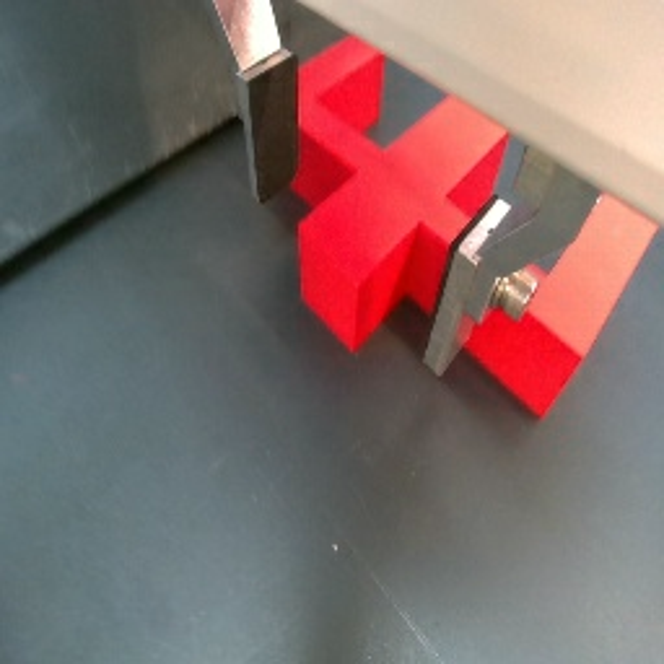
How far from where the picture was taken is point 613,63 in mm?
54

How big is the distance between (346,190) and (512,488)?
99mm

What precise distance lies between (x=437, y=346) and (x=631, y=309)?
3.94 inches

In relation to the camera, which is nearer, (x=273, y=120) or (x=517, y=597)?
(x=517, y=597)

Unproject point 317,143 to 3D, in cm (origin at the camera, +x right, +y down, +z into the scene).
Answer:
(-0.3, -6.1, 17.3)

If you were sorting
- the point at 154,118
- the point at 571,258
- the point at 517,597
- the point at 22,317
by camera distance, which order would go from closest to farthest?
the point at 517,597 < the point at 571,258 < the point at 22,317 < the point at 154,118

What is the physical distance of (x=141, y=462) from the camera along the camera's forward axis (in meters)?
0.138

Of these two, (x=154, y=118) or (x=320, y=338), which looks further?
(x=154, y=118)

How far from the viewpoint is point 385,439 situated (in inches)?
5.61

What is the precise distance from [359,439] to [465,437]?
0.124ft

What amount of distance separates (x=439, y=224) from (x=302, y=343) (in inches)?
2.43

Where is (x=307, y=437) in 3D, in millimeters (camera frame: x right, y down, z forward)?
(-6, 27, 143)

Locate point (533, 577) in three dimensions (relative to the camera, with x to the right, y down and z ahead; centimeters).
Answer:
(6.4, 5.5, 12.2)

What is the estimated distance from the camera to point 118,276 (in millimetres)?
177

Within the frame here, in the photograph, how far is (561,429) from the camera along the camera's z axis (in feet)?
0.474

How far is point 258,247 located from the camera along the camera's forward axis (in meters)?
0.184

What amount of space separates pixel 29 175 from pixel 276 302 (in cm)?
11.3

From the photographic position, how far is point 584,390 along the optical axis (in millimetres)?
152

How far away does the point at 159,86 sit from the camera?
7.72 inches

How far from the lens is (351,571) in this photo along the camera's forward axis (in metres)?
0.123

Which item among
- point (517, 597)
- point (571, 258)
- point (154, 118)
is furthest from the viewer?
point (154, 118)
